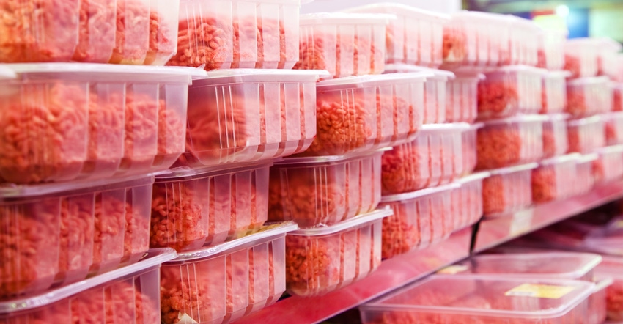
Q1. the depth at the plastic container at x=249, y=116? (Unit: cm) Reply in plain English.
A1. Close to 113.2 centimetres.

